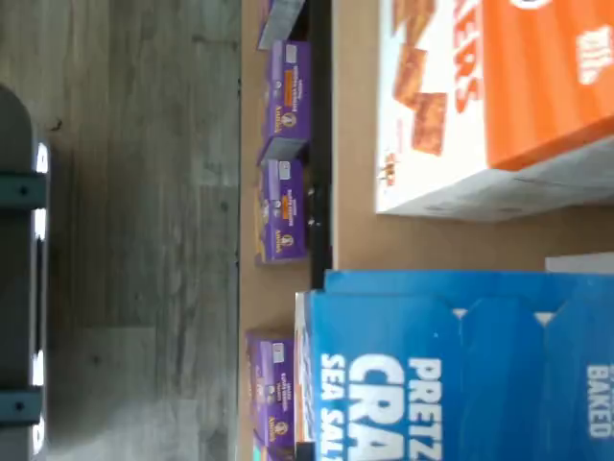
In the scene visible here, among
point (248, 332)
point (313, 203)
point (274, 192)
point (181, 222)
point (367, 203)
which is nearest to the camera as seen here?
point (367, 203)

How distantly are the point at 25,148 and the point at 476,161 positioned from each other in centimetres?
60.3

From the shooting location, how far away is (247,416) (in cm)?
95.0

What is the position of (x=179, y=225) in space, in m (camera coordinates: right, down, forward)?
(-0.239, -0.028, 1.020)

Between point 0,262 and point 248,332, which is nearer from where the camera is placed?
point 0,262

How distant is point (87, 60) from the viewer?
1015 mm

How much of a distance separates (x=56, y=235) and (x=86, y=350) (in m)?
0.198

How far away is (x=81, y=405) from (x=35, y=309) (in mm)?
351

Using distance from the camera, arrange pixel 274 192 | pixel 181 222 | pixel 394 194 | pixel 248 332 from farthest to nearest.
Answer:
pixel 181 222 → pixel 248 332 → pixel 274 192 → pixel 394 194

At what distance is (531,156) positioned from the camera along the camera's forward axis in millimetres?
190

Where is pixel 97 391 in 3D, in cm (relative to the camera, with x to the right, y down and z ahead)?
(-36.1, 24.9, 96.6)

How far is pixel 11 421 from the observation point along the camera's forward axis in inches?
24.43

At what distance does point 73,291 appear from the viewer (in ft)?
3.199

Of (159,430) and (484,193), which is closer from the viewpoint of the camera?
(484,193)

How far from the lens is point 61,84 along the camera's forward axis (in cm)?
100.2

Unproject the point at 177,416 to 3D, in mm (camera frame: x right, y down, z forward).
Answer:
(-234, 297, 986)

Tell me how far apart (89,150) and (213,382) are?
45.3cm

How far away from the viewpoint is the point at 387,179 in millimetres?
317

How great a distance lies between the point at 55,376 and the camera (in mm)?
957

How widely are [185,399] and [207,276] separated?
21.2 centimetres

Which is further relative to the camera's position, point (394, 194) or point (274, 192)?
point (274, 192)

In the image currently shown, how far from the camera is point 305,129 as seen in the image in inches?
31.44

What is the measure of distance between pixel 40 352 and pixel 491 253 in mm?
563
